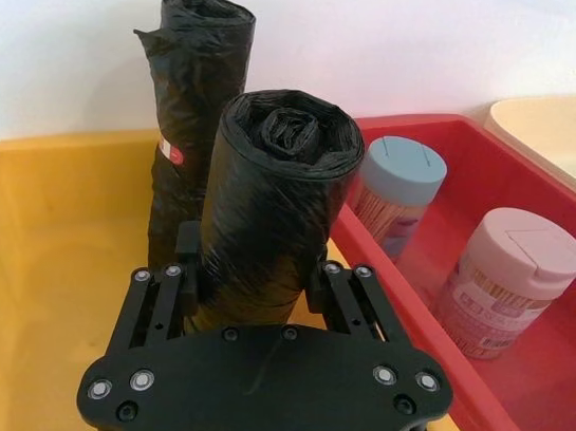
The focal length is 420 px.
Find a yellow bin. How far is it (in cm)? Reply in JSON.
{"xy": [51, 246], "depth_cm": 28.4}
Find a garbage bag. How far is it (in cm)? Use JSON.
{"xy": [288, 147], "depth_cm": 12.6}
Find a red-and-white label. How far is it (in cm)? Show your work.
Pixel: (168, 149)
Opposite edges: (159, 142), (183, 162)
Apparent size = √((183 - 159)² + (162 - 142)²) = 31 px
Actual size ≈ 1.8 cm
Depth = focal length · actual size / apparent size = 420 · 1.8 / 31 = 24.4 cm
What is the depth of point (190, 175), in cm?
23.1
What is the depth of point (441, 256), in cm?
32.7
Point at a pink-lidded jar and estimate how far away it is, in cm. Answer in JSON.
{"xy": [516, 265], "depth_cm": 21.1}
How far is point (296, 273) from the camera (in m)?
0.14
